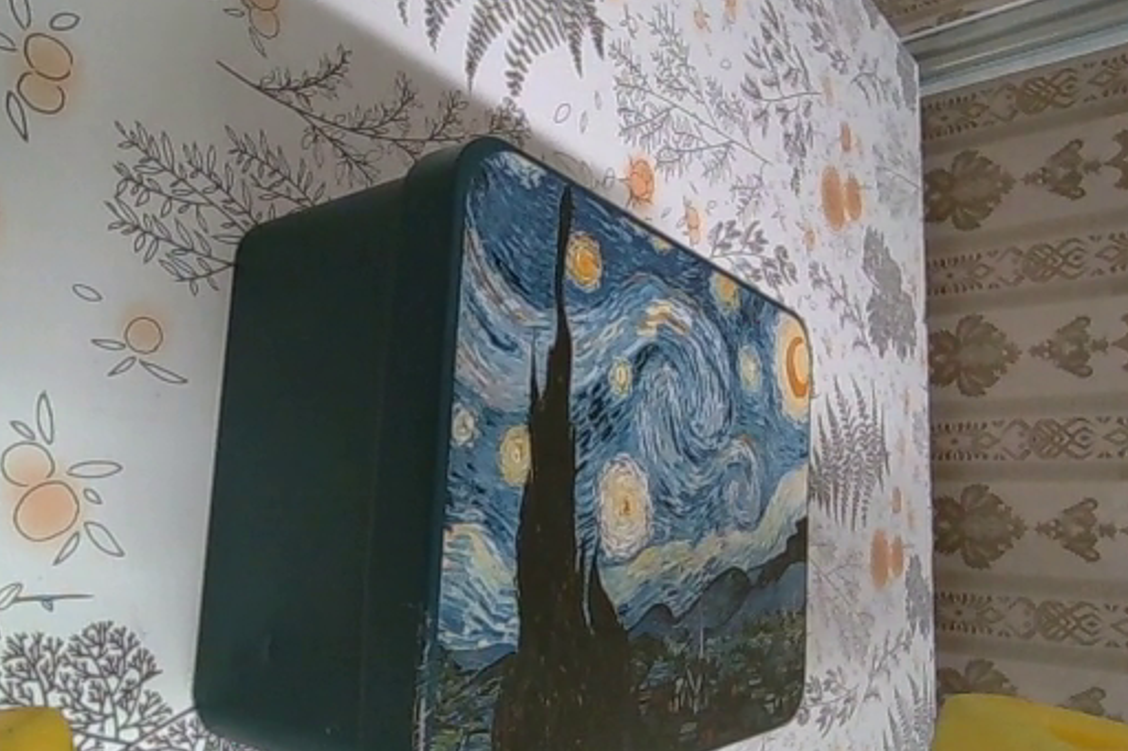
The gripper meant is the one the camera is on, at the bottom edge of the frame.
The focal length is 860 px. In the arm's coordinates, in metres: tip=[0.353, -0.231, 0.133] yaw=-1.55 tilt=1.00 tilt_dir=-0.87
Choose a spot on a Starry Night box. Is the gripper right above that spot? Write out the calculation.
Starry Night box: at (505, 569)
Spot straight below the gripper: (42, 645)
Error right in the picture ≈ 0.052 m
Error up in the picture ≈ 0.015 m
Picture right, in the arm's axes = (cos(yaw), sin(yaw)) = (cos(-1.55), sin(-1.55)) = (0.021, -1.000)
Picture up, in the arm's axes = (-sin(yaw), cos(yaw)) = (1.000, 0.021)
Move = error right × picture right + error up × picture up = 0.052 × (0.021, -1.000) + 0.015 × (1.000, 0.021) = (0.016, -0.052) m
Target = tip + move = (0.353, -0.231) + (0.016, -0.052) = (0.369, -0.283) m
Distance to move = √(0.016² + (-0.052)²) = 0.054 m
Lined up (within 0.02 m)? 0.054 ≥ 0.02, so no
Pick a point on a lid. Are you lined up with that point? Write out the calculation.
Lid: at (617, 624)
Spot straight below the gripper: (42, 645)
Error right in the picture ≈ 0.091 m
Error up in the picture ≈ 0.000 m
Picture right, in the arm's axes = (cos(yaw), sin(yaw)) = (cos(-1.55), sin(-1.55)) = (0.021, -1.000)
Picture up, in the arm's axes = (-sin(yaw), cos(yaw)) = (1.000, 0.021)
Move = error right × picture right + error up × picture up = 0.091 × (0.021, -1.000) + 0.000 × (1.000, 0.021) = (0.002, -0.091) m
Target = tip + move = (0.353, -0.231) + (0.002, -0.091) = (0.355, -0.322) m
Distance to move = √(0.002² + (-0.091)²) = 0.091 m
Lined up (within 0.02 m)? 0.091 ≥ 0.02, so no
